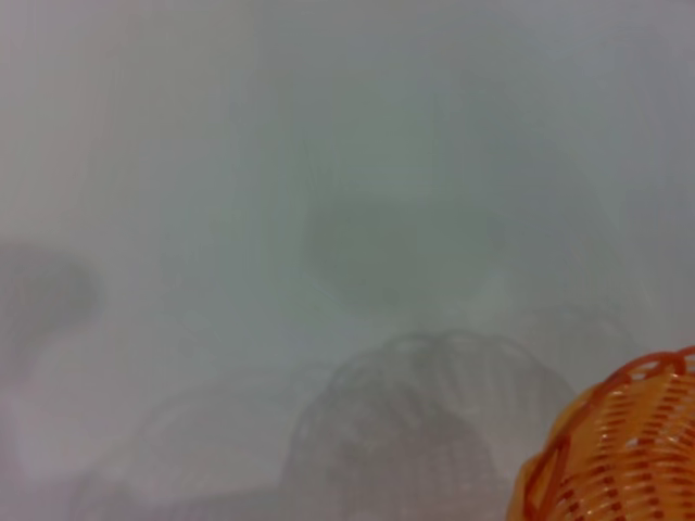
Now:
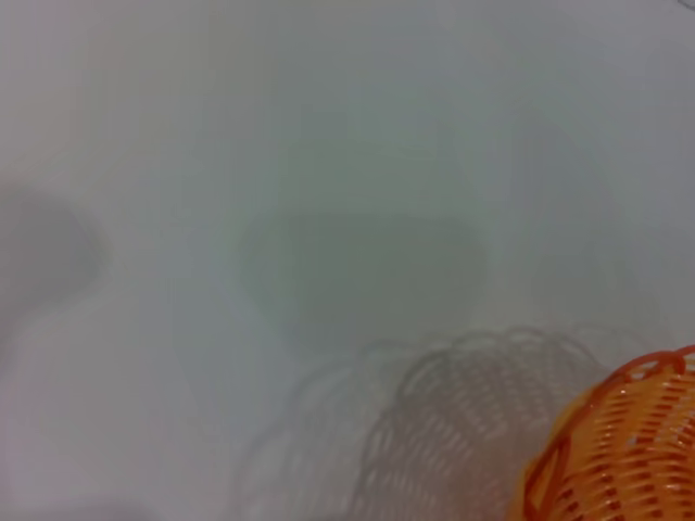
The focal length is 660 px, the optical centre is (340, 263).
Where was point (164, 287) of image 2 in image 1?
[191, 346]
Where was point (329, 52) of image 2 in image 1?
[303, 130]
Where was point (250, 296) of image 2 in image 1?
[257, 343]
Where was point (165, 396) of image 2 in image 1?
[201, 429]
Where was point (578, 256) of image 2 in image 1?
[542, 261]
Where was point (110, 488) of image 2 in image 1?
[168, 501]
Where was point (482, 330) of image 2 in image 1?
[456, 339]
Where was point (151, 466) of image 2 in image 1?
[196, 481]
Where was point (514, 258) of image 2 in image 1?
[481, 274]
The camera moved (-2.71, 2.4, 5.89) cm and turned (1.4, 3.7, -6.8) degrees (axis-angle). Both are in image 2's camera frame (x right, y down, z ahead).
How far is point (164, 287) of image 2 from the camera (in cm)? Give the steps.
Same point in image 1: (191, 346)
Lens distortion: small
With the camera's turn undone = (191, 346) rotated by (-1.4, -3.7, 6.8) degrees = (135, 343)
Disparity in y = 343 - 287 = 56 px
Pixels from centre = 343 - 263 = 80 px
Depth = (focal length * move down - pixels from centre * move ahead) / disparity = (660 * 2.4 - 80 * 5.89) / 56 = (1584 - 471.2) / 56 = 1112.8 / 56 = 19.9 cm
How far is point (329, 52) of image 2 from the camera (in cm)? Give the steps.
Same point in image 1: (303, 130)
Lens distortion: small
With the camera's turn undone = (303, 130) rotated by (-1.4, -3.7, 6.8) degrees = (276, 140)
Disparity in y = 140 - 52 = 88 px
Pixels from centre = 140 - 263 = -123 px
Depth = (focal length * move down - pixels from centre * move ahead) / disparity = (660 * 2.4 - (-123) * 5.89) / 88 = (1584 - (-724.47)) / 88 = 2308.47 / 88 = 26.2 cm
